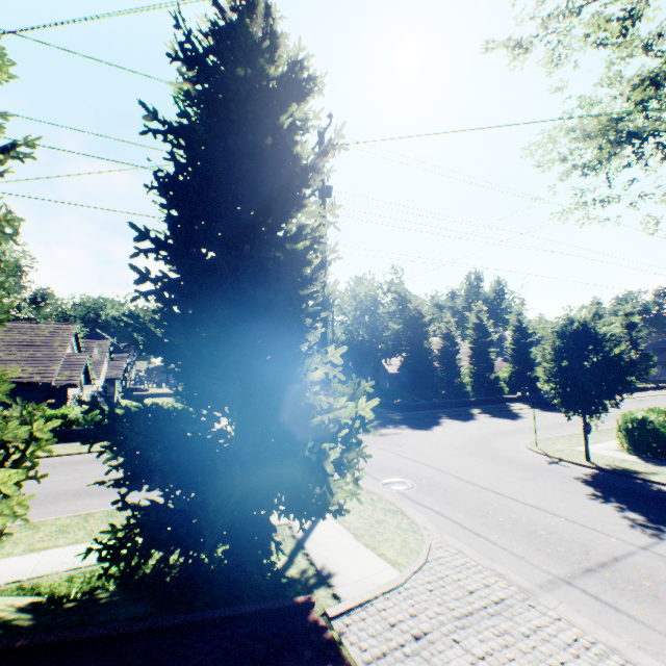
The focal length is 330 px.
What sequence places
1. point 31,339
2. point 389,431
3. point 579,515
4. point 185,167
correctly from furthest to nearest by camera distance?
point 31,339 > point 389,431 > point 579,515 > point 185,167

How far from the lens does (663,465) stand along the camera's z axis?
12820mm

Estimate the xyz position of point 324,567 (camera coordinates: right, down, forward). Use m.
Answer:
(-0.18, 4.67, 6.62)

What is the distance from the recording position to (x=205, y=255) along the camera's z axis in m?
6.25

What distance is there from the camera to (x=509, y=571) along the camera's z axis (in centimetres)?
650

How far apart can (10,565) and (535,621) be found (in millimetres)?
9956

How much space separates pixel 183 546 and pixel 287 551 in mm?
2961

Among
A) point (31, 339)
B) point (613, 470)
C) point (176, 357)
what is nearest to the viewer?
point (176, 357)

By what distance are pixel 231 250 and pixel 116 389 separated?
1670 inches

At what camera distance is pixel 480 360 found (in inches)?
1393

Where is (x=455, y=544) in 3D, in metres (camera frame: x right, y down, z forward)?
(2.77, 4.79, 7.54)

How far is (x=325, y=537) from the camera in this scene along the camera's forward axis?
25.6 feet

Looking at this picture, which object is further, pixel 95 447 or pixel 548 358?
pixel 95 447

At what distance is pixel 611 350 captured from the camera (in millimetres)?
13539

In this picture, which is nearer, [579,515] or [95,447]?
[579,515]

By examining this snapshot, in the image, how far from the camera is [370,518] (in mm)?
8719

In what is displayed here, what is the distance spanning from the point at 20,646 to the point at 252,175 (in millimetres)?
7908

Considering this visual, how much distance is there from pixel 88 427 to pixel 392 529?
19.5 m

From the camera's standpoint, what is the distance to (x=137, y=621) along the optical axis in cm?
472

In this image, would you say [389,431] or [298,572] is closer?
[298,572]

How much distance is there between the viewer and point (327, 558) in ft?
22.8

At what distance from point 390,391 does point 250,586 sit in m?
26.7

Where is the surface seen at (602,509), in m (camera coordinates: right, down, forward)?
(7.48, 4.90, 9.26)
